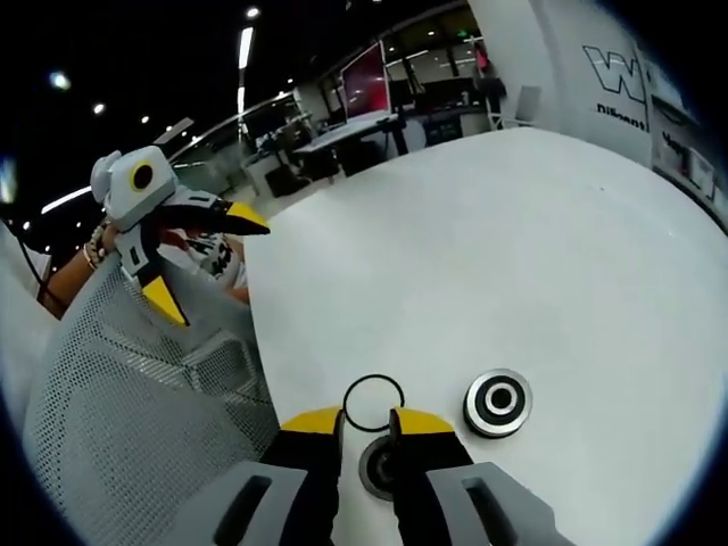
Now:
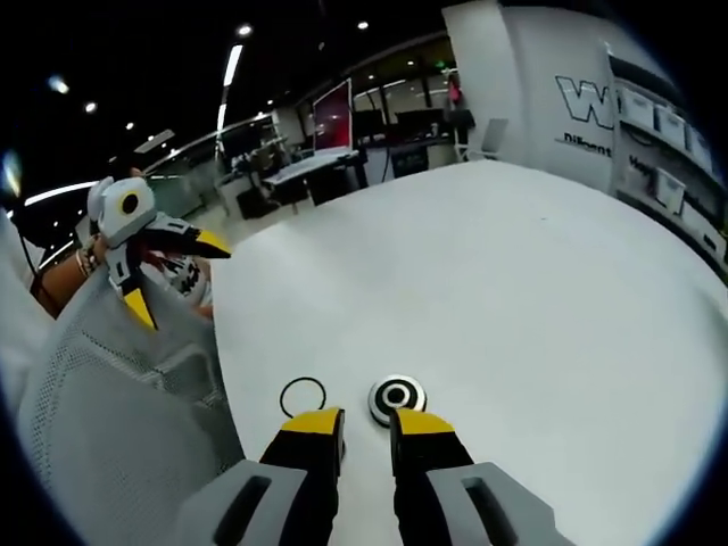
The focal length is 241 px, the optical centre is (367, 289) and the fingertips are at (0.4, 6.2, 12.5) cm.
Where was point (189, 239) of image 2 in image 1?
[217, 214]
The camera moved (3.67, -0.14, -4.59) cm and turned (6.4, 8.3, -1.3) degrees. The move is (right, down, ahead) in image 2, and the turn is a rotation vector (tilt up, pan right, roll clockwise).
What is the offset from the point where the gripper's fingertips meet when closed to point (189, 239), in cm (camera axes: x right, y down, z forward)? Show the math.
Same point in image 1: (217, 214)
Lens distortion: too large to triangulate
Depth by eye ≈ 21.6 cm
Right of the camera ≈ -20.3 cm
Down from the camera ≈ -5.7 cm
From the fingertips = (right, down, depth) − fingertips = (-20.3, -5.7, 21.6) − (0.4, 6.2, 12.5) = (-20.7, -11.9, 9.1) cm
Between the fingers? no
